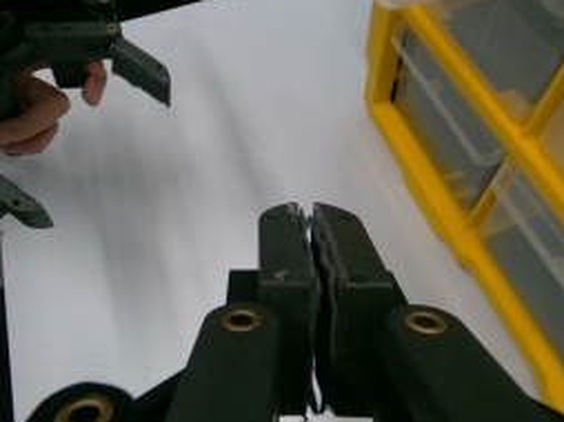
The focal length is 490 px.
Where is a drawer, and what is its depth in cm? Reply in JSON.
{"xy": [462, 145], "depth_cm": 26.9}
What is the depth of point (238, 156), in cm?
39.1
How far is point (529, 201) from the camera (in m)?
0.24
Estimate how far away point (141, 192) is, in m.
0.38
